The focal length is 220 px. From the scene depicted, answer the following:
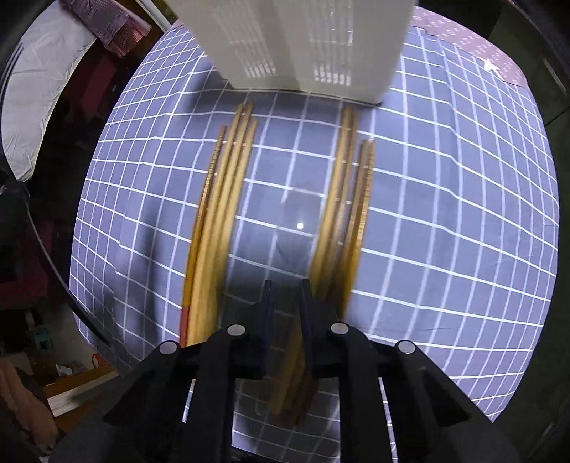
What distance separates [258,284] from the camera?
0.145 m

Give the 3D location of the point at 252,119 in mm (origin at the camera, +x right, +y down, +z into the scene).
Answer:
(-24, -91, 154)

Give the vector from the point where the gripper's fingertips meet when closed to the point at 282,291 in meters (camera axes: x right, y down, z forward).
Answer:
(-0.002, 0.001, 0.012)

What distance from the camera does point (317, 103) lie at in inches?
5.71

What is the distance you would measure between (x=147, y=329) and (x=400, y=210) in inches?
9.13

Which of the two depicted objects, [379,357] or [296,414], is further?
[296,414]

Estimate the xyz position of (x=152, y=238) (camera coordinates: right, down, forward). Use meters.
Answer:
(-0.113, 0.003, 0.166)

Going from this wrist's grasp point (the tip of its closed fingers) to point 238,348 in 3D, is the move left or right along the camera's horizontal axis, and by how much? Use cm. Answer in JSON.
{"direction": "left", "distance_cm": 1.7}

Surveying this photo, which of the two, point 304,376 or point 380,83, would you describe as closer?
point 380,83

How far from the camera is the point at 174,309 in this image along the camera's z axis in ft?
0.516

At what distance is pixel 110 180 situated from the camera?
7.36 inches

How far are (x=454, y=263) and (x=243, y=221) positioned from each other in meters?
0.154

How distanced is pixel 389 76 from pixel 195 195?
0.539 ft

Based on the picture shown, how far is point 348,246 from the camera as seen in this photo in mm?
134

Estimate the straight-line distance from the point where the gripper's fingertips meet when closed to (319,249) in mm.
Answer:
36

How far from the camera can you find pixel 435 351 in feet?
0.380

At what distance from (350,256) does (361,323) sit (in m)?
0.046

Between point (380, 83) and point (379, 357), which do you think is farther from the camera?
point (380, 83)

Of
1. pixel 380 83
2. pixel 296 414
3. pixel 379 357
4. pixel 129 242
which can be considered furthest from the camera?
pixel 129 242

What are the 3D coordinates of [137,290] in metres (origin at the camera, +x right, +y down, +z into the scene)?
(-0.135, 0.052, 0.167)

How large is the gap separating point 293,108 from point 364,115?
2.14 inches

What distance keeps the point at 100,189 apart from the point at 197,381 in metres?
0.256

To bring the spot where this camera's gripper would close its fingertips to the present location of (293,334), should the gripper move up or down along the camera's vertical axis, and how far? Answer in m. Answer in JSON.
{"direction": "down", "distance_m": 0.031}

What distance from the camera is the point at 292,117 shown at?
14.8 centimetres

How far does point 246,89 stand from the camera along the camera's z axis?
158 mm

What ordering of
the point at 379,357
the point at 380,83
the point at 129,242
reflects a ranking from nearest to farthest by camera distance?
the point at 379,357
the point at 380,83
the point at 129,242

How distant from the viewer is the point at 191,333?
0.493 ft
